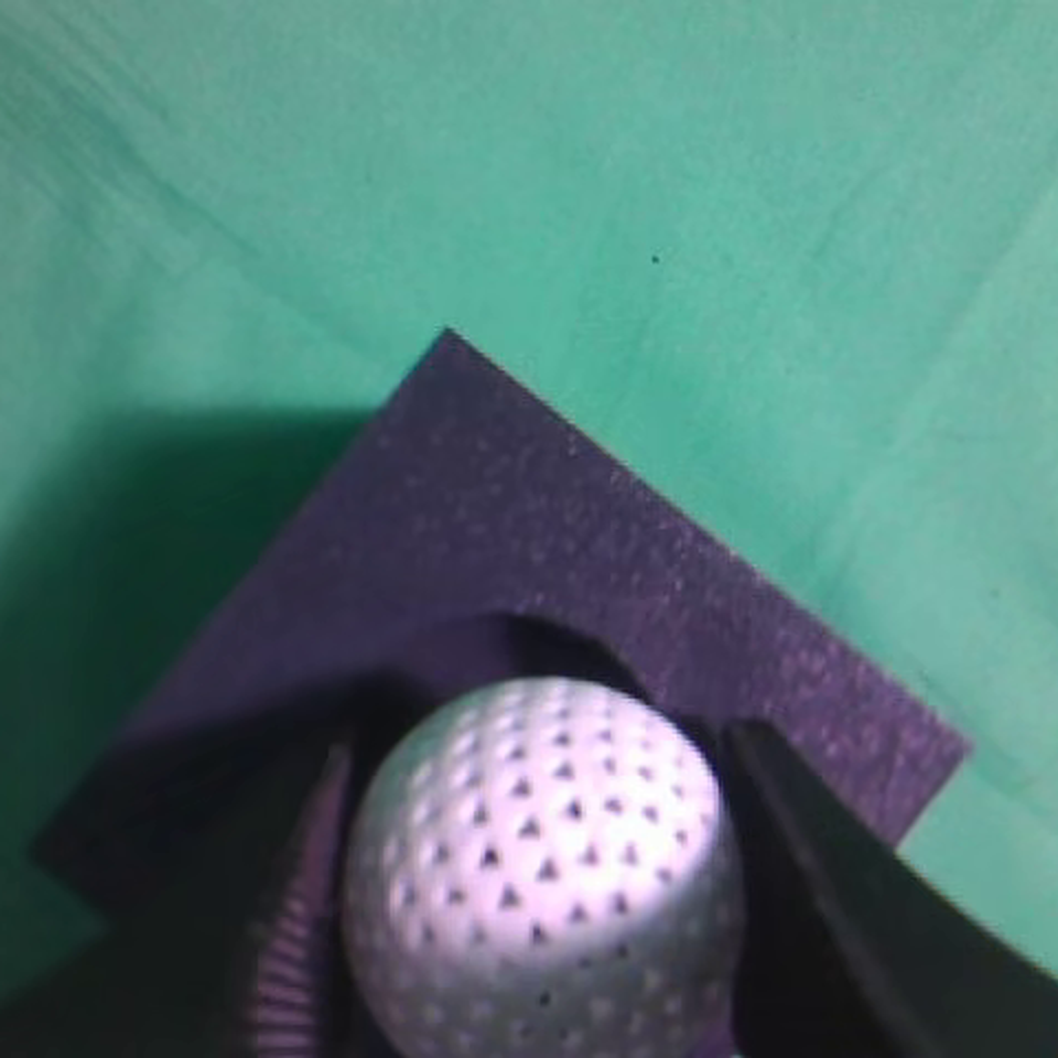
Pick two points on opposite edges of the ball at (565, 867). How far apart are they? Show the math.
Real size ≈ 3.3 cm
Endpoints: (344, 867), (739, 867)
Size in the image = 739 - 344 = 395 px
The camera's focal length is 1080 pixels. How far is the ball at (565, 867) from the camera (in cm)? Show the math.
Depth = focal length × real size / size in the image = 1080 × 3.3 / 395 = 9.0 cm
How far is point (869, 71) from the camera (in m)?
0.220
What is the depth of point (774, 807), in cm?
9.4
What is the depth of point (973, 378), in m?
0.214
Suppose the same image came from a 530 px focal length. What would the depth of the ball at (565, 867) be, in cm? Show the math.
Depth = focal length × real size / size in the image = 530 × 3.3 / 395 = 4.4 cm
